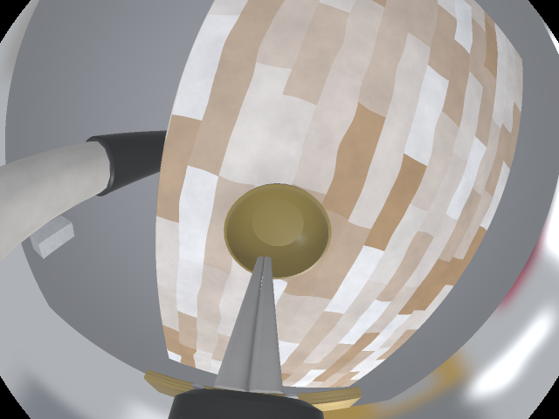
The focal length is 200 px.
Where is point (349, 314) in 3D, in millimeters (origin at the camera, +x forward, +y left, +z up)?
(310, -124, -186)

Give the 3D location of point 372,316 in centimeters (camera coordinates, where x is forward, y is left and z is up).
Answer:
(31.4, -17.4, -20.0)

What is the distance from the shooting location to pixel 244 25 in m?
0.161

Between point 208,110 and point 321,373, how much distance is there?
24.06 inches

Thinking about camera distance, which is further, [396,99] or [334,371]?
[334,371]

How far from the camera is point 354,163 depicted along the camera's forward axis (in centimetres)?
21.9

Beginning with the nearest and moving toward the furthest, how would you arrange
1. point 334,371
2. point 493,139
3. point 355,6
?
1. point 355,6
2. point 493,139
3. point 334,371

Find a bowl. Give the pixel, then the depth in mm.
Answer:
(278, 230), 245 mm

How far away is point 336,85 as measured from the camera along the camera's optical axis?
188 mm

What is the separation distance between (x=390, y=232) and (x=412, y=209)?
0.148 feet

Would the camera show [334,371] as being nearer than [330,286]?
No

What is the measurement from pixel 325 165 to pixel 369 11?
0.711 feet

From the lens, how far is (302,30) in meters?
0.164

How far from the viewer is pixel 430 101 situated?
185mm

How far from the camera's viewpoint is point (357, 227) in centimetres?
24.8

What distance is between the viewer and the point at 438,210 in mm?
238

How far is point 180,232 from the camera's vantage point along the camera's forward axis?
0.254 m

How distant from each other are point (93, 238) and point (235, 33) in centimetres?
206.4
